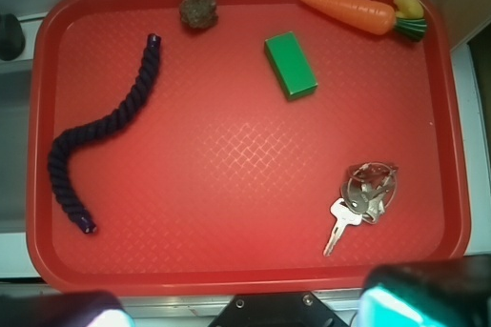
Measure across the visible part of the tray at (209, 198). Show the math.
True size ≈ 38.9 cm
Edge pixels: (30, 143), (459, 130)
Size in pixels = √((459 - 30)² + (143 - 130)²) = 429 px
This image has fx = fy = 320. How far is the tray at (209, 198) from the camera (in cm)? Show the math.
Depth = focal length · true size / size in pixels = 320 · 38.9 / 429 = 29.0 cm
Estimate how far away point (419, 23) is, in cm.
27.8
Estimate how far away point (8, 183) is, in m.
0.290
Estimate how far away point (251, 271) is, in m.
0.276
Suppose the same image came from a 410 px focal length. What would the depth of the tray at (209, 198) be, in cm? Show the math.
Depth = focal length · true size / size in pixels = 410 · 38.9 / 429 = 37.2 cm
